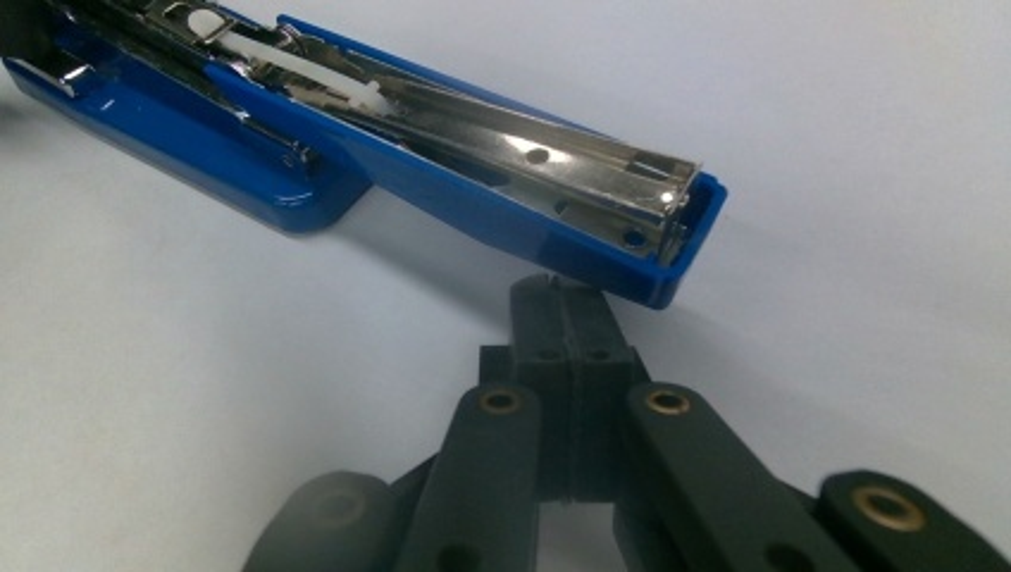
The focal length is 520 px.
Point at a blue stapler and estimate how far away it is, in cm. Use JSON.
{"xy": [282, 113], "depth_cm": 11.3}
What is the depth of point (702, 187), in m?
0.09
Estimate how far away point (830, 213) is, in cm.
13.0
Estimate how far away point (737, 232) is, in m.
0.13
